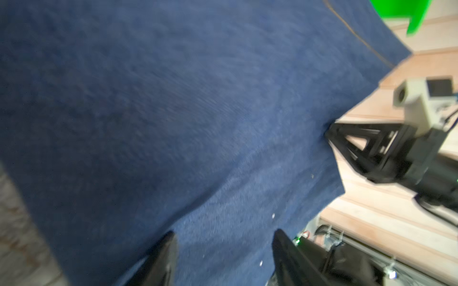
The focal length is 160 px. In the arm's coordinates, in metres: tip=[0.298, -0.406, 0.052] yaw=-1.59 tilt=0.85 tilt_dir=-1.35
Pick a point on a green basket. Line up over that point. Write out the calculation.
Green basket: pixel (392, 9)
Where the gripper would land: (196, 215)
Error right in the image ≈ 0.215 m
Error up in the image ≈ 0.157 m
Image right, in the arm's axes = (cos(yaw), sin(yaw)) = (cos(-1.59), sin(-1.59)) = (-0.019, -1.000)
Image up, in the arm's axes = (-sin(yaw), cos(yaw)) = (1.000, -0.019)
Move = error right × image right + error up × image up = 0.215 × (-0.019, -1.000) + 0.157 × (1.000, -0.019) = (0.153, -0.218) m
Target = tip + move = (0.298, -0.406) + (0.153, -0.218) = (0.451, -0.624) m
Length of the move = √(0.153² + (-0.218)²) = 0.266 m
Lined up to begin with (within 0.02 m)? 0.266 ≥ 0.02, so no
